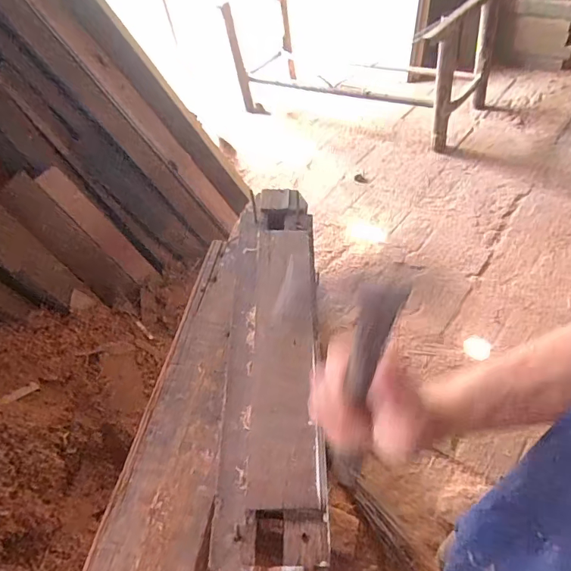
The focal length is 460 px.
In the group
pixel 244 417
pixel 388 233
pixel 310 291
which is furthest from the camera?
pixel 388 233

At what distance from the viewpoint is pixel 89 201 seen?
4.417 feet

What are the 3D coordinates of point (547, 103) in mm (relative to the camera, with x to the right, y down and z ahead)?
(1290, -898, 2274)

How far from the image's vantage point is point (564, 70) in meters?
2.313

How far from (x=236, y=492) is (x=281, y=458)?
63mm

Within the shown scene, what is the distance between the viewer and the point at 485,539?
1.433 feet

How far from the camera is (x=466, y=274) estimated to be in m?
1.597

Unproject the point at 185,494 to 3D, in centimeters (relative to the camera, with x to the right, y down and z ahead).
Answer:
(-12.5, 26.1, 57.7)

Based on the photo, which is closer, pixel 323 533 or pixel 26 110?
pixel 323 533

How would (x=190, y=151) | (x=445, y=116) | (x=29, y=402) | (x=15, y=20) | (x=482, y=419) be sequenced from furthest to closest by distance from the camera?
(x=445, y=116), (x=190, y=151), (x=15, y=20), (x=29, y=402), (x=482, y=419)

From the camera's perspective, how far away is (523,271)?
158.2 cm

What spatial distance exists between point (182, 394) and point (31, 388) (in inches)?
22.47

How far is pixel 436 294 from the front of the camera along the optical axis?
1562mm

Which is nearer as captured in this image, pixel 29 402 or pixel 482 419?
pixel 482 419

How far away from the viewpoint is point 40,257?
1.255 meters

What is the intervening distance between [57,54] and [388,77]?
1.830 meters

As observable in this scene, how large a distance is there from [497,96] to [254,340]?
2.182 meters

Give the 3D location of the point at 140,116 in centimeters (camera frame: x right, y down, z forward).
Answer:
(-43.3, -50.5, 137.6)

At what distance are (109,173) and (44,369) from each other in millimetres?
621

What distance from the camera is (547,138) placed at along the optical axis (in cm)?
211.0

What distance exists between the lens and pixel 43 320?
117.2 cm

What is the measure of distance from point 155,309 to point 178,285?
132 millimetres

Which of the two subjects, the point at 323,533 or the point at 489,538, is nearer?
the point at 489,538
